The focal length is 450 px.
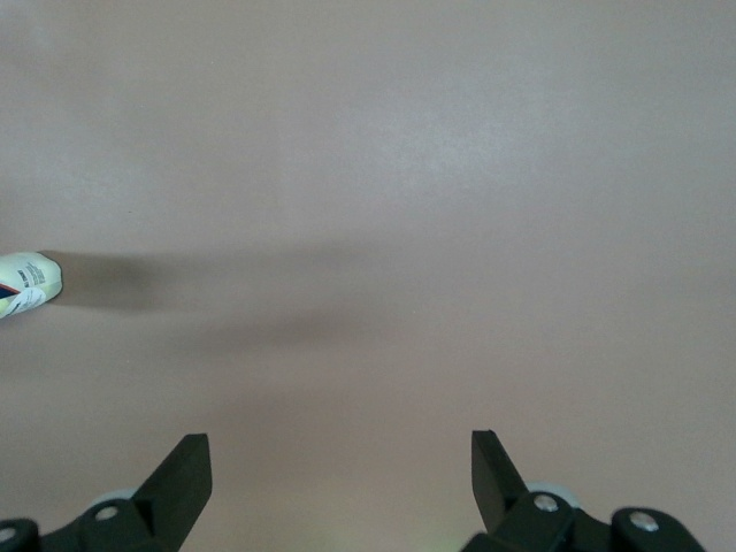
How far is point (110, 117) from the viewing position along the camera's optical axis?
563mm

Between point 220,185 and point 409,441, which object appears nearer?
point 220,185

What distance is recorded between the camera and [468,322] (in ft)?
2.02

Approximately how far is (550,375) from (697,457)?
26.3cm

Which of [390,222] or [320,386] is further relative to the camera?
[320,386]

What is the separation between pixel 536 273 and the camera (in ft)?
1.97

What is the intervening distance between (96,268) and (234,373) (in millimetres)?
236

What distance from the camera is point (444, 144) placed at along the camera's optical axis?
0.57 meters

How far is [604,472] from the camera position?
2.164 feet

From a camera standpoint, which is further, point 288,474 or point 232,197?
point 288,474

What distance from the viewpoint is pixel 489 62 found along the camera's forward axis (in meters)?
0.55

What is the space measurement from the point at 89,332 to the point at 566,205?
26.66 inches

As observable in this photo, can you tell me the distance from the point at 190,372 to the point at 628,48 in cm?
71.5

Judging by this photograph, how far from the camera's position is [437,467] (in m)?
0.66

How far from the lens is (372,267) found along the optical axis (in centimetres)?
60.0

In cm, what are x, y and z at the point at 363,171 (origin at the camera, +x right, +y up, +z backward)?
(-0.9, 13.7, -57.5)

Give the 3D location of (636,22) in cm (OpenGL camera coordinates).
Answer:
(32.2, 31.0, -53.4)
